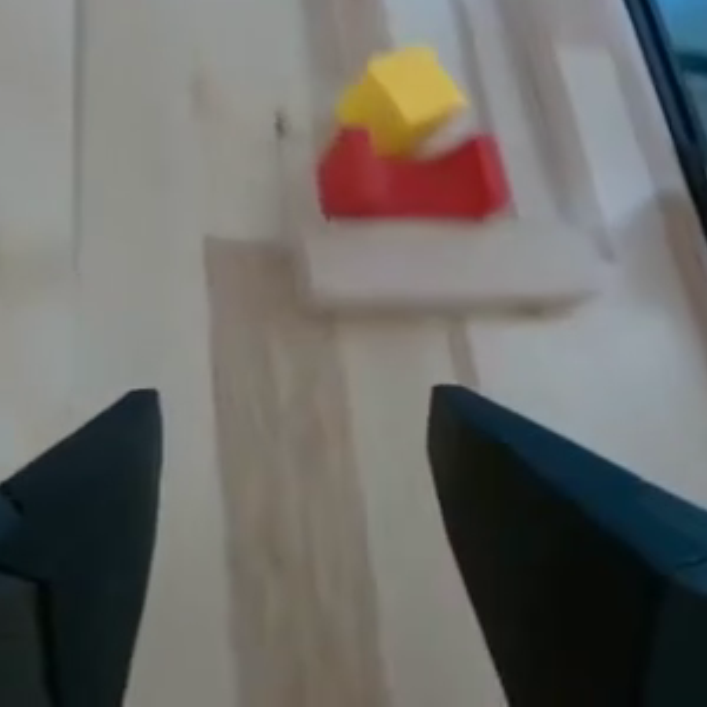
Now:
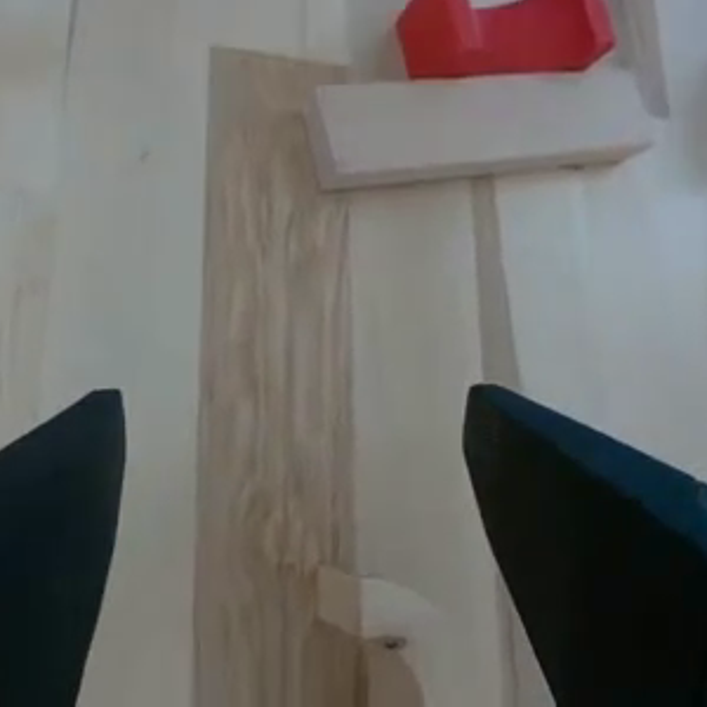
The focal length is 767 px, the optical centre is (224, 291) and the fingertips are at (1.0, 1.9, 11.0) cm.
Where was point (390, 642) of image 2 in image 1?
out of view
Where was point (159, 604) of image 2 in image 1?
out of view
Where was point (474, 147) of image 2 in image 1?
[443, 278]
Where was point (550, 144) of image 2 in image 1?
[510, 279]
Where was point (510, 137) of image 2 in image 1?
[474, 272]
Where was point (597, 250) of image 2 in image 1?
[566, 381]
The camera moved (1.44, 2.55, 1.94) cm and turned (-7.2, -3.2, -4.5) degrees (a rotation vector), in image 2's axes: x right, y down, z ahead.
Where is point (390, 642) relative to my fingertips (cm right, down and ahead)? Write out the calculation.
Match in image 1: out of view, so can't triangulate
Estimated depth ≈ 18.1 cm
Right of the camera = (x - centre x) · depth / focal length = (390 - 224) · 18.1 / 767 = 3.9 cm
Down from the camera = (y - centre y) · depth / focal length = (642 - 291) · 18.1 / 767 = 8.3 cm
From the fingertips = (right, down, depth) - fingertips = (3.9, 8.3, 18.1) - (1.0, 1.9, 11.0) = (2.9, 6.4, 7.1) cm
If I closed now, would that point be between the fingertips? no
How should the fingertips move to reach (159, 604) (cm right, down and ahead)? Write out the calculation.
Match in image 1: out of view, so can't triangulate
Estimated depth ≈ 19.9 cm
Right of the camera = (x - centre x) · depth / focal length = (159 - 224) · 19.9 / 767 = -1.7 cm
Down from the camera = (y - centre y) · depth / focal length = (604 - 291) · 19.9 / 767 = 8.1 cm
From the fingertips = (right, down, depth) - fingertips = (-1.7, 8.1, 19.9) - (1.0, 1.9, 11.0) = (-2.7, 6.2, 8.9) cm
If I closed now, would that point be between the fingertips? no
